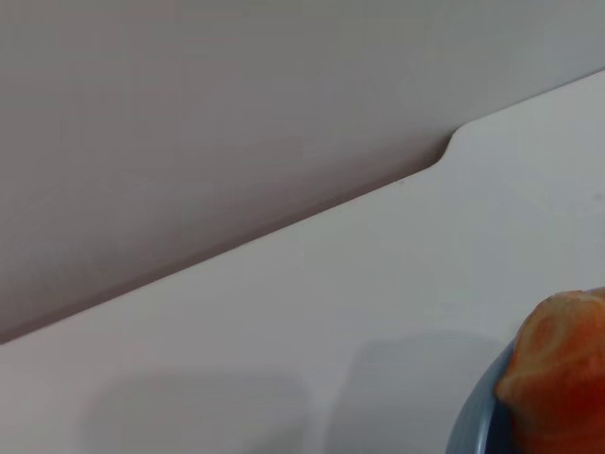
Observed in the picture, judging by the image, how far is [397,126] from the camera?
385 millimetres

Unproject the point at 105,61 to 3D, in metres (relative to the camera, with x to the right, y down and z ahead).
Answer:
(-0.078, -0.069, 0.237)

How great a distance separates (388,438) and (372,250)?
4.49 inches

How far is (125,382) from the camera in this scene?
28.3 cm

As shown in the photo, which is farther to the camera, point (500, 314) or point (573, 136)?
point (573, 136)

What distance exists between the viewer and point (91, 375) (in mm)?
284

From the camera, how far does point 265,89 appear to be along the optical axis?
295 millimetres

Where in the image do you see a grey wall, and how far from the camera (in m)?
[236,113], 0.296 m

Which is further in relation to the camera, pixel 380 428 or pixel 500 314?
pixel 500 314

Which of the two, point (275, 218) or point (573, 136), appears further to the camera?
point (573, 136)

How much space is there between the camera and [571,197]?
39.9 centimetres

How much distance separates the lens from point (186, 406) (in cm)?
27.9

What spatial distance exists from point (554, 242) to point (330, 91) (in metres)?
0.176

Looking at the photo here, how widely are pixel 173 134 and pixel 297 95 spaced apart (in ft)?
0.235

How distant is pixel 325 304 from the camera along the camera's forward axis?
324 mm

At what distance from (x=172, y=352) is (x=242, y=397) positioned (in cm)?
4.3

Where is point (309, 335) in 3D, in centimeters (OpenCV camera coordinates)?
(0.7, 5.7, 31.0)

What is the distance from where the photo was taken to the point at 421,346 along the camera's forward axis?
0.313 meters

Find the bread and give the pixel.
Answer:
(562, 378)
